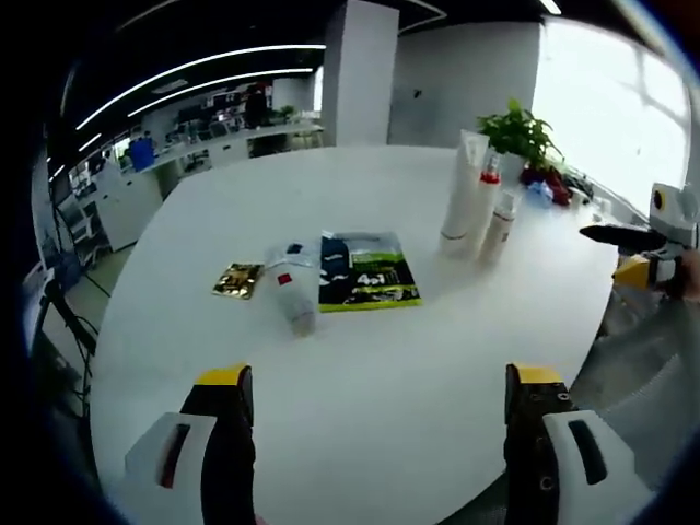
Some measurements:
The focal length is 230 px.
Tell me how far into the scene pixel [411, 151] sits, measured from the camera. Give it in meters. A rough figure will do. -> 1.03 m.
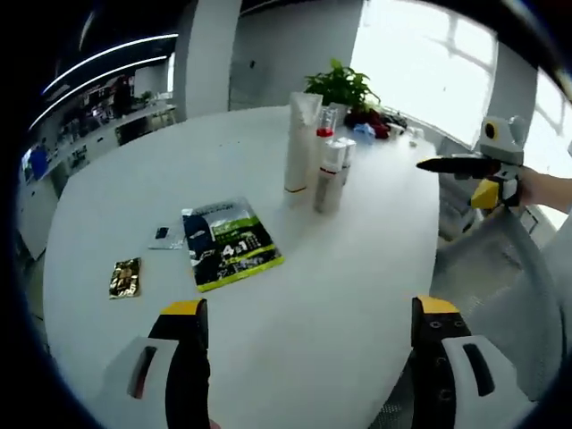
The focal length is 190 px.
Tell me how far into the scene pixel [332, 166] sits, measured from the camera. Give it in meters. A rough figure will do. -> 0.26 m.
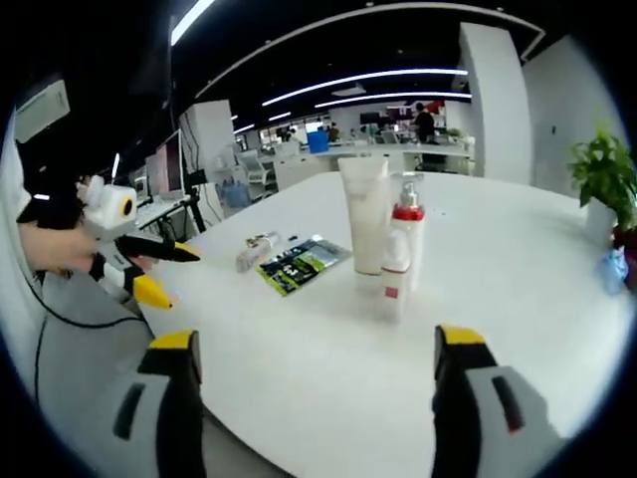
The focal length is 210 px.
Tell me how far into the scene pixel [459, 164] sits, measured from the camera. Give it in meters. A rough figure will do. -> 2.45 m.
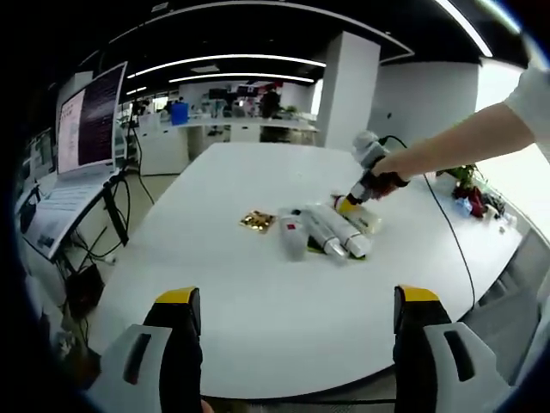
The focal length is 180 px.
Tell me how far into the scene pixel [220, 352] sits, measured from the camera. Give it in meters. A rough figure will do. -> 0.16 m.
